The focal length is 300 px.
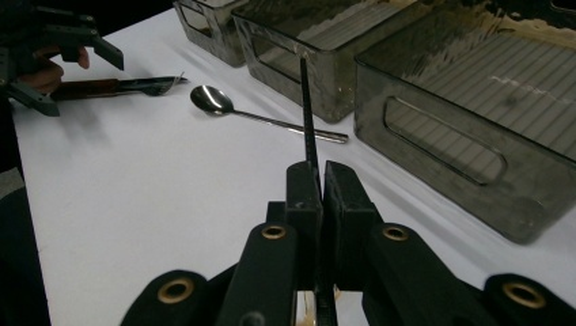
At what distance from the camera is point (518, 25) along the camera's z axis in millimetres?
330

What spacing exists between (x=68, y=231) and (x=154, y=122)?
13.9cm

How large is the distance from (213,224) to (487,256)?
0.19 metres

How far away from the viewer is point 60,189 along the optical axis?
0.961 ft

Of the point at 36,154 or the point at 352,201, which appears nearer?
the point at 352,201

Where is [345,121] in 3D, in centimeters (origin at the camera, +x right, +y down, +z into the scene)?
(5.6, -4.0, 28.6)

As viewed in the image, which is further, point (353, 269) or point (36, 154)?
point (36, 154)

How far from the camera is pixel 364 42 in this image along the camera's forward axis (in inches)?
9.66

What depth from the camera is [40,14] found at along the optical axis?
1.080ft

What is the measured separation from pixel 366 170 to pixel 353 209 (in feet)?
0.59

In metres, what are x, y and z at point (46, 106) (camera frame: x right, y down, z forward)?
(-0.239, -0.056, 0.290)

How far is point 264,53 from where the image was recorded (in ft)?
1.01

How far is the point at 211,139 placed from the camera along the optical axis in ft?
0.99

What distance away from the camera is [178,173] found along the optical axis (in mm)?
279

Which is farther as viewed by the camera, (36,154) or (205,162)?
(36,154)

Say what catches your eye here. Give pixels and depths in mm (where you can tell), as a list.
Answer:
- thin black chopstick (306,112)
- metal spoon (211,102): 323 mm

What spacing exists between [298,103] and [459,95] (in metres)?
0.16

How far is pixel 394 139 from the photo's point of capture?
0.23 meters
